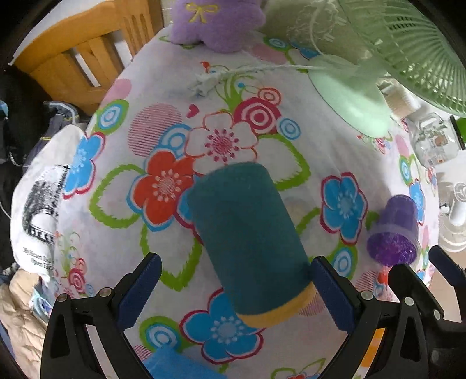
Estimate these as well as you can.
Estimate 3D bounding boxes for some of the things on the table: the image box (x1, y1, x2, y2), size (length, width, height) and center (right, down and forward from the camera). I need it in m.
- teal cylindrical container: [188, 162, 315, 327], [0.109, 0.060, 0.056], [0.012, 0.040, 0.125] m

